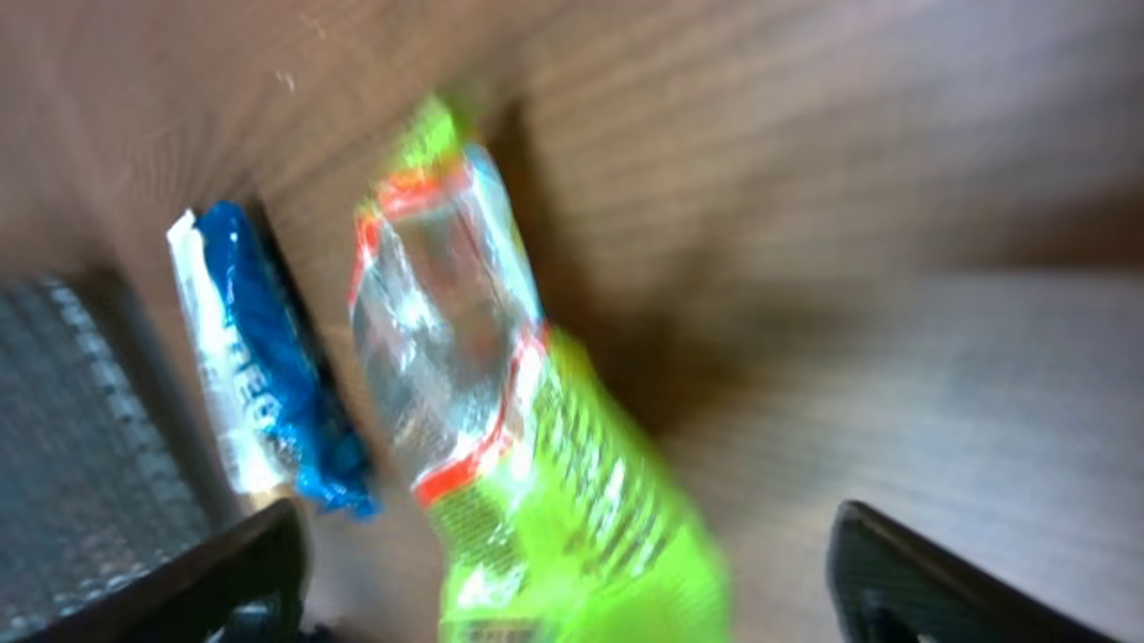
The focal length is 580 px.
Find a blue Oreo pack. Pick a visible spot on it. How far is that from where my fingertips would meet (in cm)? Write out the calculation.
Where the fingertips would meet: pixel (565, 531), depth ≈ 9.5 cm
Blue Oreo pack: pixel (292, 408), depth ≈ 31.4 cm
Forward = object depth − fingertip depth = 31.4 − 9.5 = 21.9 cm
Right of the fingertips ≈ -14.9 cm
Down from the fingertips ≈ 1.4 cm
Distance = √(forward² + right² + down²) = √(21.9² + (-14.9)² + 1.4²) = 26.5 cm
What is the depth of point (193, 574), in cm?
6.8
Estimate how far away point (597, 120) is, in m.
0.152
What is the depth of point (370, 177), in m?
0.229
